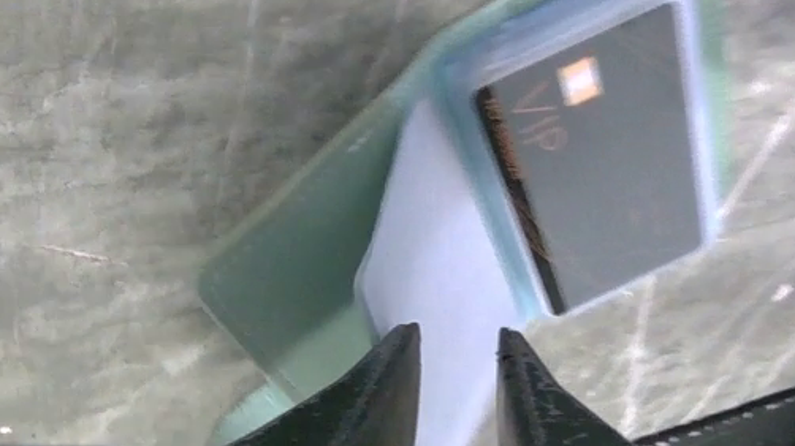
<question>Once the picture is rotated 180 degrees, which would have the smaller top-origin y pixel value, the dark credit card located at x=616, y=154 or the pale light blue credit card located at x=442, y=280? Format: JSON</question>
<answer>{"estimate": "the pale light blue credit card"}</answer>
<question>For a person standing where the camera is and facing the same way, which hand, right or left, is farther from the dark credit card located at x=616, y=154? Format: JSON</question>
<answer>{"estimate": "left"}</answer>
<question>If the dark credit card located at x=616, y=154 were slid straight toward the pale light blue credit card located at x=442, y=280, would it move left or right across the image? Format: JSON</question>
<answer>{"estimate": "left"}</answer>
